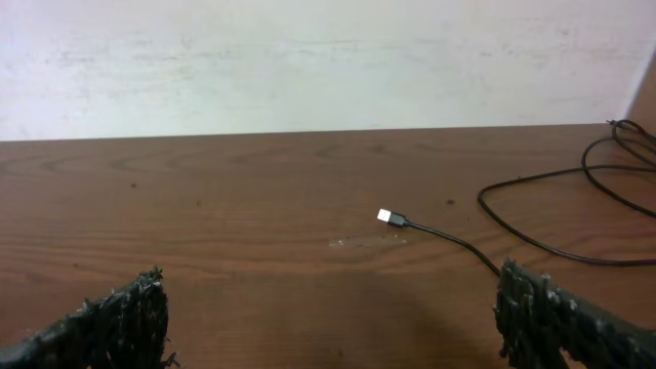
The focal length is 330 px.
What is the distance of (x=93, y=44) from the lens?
0.532 m

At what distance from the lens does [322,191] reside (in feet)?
1.462

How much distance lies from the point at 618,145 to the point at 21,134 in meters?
1.036

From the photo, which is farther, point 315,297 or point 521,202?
point 521,202

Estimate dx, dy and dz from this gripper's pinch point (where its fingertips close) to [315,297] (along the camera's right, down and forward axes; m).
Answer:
(-0.008, 0.069, 0.205)

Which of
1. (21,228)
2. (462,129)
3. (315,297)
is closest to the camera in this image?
(315,297)

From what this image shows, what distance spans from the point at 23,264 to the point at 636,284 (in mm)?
601

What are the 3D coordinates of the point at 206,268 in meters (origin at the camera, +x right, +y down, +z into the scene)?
(-0.119, 0.086, 0.335)

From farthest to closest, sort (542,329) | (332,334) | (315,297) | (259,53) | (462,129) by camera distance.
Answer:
(462,129) > (259,53) > (315,297) > (332,334) > (542,329)

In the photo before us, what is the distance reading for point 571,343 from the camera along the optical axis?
0.064 metres

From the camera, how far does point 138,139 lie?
2.016 ft

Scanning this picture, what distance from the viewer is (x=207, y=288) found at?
1.023ft

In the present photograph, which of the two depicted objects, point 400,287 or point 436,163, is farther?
point 436,163

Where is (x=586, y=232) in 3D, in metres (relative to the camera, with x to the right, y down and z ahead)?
(0.286, 0.054, 0.359)

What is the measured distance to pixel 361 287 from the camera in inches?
12.07

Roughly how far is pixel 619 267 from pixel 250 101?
1.782ft

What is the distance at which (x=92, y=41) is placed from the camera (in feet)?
1.736

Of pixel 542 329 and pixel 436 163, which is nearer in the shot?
pixel 542 329

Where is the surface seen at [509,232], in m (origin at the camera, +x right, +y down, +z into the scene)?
(0.204, 0.054, 0.364)

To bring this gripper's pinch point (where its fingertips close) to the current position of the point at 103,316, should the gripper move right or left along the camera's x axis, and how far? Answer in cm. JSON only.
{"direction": "left", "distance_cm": 4.9}

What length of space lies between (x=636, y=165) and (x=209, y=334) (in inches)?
23.47

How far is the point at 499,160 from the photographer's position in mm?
499

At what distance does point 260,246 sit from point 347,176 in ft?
0.565

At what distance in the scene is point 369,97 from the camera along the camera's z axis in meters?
0.589

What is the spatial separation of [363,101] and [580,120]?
416mm

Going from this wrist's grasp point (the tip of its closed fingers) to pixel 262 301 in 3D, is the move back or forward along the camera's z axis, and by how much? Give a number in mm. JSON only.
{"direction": "forward", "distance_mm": 202}

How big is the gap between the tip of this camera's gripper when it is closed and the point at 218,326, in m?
0.220
